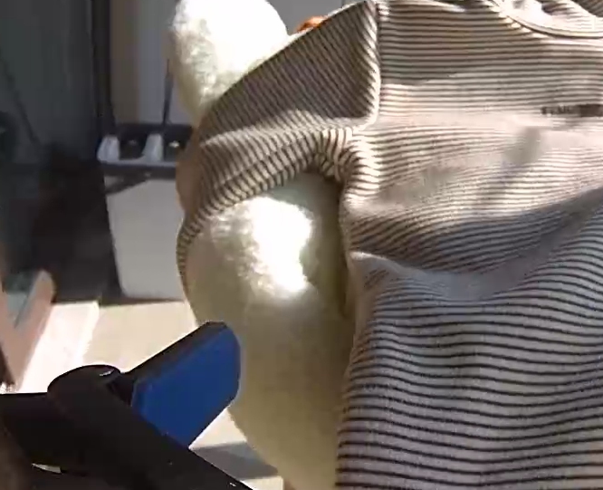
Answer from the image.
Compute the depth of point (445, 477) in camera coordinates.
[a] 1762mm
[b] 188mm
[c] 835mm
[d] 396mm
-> [b] 188mm
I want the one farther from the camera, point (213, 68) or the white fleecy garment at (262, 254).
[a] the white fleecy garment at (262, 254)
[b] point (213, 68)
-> [b] point (213, 68)
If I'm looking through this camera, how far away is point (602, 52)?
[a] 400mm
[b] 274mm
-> [a] 400mm
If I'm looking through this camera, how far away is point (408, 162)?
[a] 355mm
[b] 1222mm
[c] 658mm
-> [a] 355mm
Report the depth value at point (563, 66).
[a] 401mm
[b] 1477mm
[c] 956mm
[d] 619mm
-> [a] 401mm
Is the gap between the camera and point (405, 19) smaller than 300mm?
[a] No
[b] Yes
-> [a] No
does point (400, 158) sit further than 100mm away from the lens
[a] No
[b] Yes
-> [b] Yes
